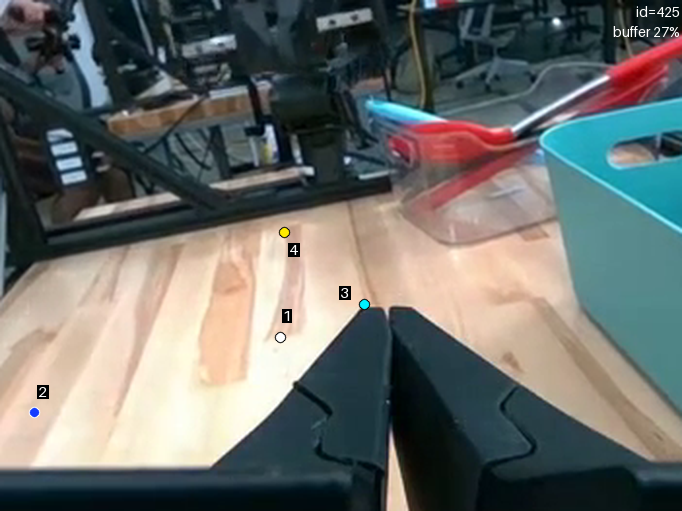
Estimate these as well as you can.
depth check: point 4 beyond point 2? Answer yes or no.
Yes.
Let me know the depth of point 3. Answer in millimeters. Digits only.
502
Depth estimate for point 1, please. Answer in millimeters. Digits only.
481
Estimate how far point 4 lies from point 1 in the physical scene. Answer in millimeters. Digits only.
215
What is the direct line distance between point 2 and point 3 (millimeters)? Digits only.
251
